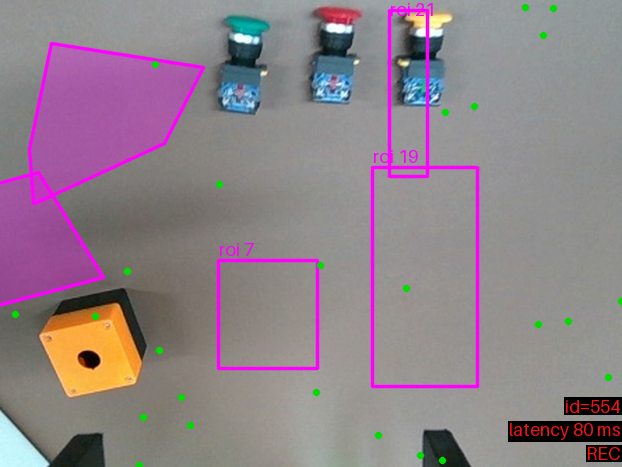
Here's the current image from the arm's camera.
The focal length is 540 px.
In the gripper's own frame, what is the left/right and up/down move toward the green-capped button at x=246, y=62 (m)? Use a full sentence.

You point straight at the green-capped button at x=246, y=62 after moving 0.031 m left and 0.180 m up.

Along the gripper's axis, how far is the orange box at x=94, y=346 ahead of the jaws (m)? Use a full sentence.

Along where the gripper points, the separation between its tips and the orange box at x=94, y=346 is 0.347 m.

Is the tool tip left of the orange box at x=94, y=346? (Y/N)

N

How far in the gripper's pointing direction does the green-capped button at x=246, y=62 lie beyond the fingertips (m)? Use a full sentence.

Along the tool axis, the green-capped button at x=246, y=62 sits beyond the tool tip by 0.322 m.

